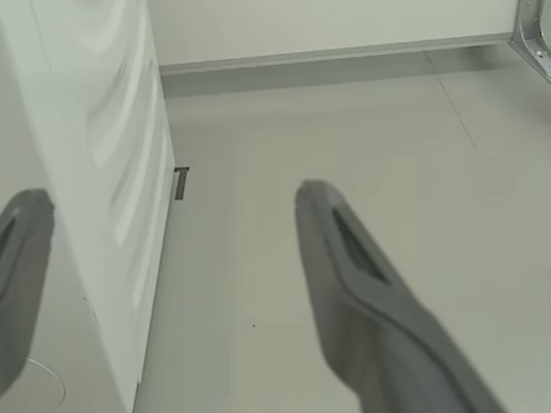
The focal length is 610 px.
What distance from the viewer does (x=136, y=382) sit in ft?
2.017

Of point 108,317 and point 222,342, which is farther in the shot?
point 222,342

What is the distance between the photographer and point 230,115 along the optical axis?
3.348 feet

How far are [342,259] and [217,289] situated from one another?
671mm

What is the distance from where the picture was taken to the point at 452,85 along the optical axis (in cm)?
104.6

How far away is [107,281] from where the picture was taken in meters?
0.536

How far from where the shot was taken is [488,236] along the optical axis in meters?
0.802

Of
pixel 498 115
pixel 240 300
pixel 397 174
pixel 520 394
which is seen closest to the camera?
pixel 520 394

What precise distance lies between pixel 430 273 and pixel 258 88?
18.38 inches

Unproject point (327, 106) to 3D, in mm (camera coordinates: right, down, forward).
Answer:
(86, -164, 1021)

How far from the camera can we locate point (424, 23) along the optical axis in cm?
101.0

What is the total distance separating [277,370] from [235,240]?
0.633ft

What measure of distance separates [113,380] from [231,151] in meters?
0.461

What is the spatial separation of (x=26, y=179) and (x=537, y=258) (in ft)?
1.978

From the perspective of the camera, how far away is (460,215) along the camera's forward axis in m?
0.830

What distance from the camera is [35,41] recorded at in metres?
0.375

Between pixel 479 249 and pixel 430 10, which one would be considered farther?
pixel 430 10

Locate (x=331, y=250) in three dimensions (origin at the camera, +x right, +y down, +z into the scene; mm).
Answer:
(8, 6, 94)

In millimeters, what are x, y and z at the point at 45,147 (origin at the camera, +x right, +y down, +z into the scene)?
(-153, -38, 395)

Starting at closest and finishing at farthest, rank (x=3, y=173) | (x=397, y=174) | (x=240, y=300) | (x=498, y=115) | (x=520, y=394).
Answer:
(x=3, y=173)
(x=520, y=394)
(x=240, y=300)
(x=397, y=174)
(x=498, y=115)

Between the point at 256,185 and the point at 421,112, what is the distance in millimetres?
299

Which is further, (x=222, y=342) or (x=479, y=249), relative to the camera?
(x=479, y=249)

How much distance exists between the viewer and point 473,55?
1.108 m
